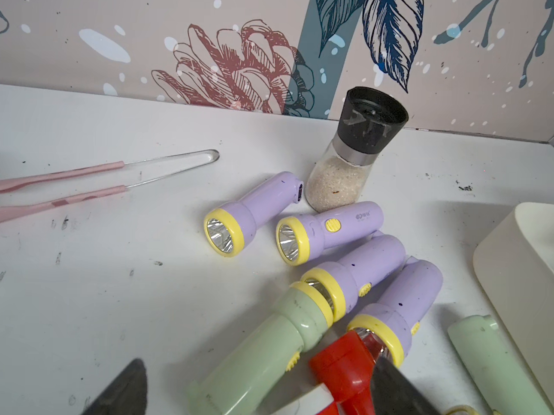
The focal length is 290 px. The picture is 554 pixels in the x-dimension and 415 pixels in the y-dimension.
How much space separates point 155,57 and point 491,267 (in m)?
0.494

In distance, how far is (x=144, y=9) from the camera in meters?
0.370

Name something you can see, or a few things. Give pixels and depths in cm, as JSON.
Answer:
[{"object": "pale green flashlight", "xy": [261, 368], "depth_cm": 19.9}]

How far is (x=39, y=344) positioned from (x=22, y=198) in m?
0.138

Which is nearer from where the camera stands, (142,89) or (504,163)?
(142,89)

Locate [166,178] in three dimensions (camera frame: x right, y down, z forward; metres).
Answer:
(-0.128, -0.031, 0.325)

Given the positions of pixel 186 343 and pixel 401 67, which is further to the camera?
pixel 401 67

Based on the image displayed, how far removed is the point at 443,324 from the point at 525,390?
0.070m

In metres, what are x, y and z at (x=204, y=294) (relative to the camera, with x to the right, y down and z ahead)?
(-0.066, 0.073, 0.255)

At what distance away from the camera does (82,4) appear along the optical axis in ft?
1.150

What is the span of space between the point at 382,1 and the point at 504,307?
405 millimetres

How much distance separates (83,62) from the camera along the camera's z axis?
394mm

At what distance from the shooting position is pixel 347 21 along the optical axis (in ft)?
1.447

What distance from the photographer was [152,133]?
1.211ft

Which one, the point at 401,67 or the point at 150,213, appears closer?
the point at 150,213

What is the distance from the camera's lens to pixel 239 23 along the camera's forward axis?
0.410m

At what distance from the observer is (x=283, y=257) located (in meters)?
0.296

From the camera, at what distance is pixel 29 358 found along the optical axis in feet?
0.631
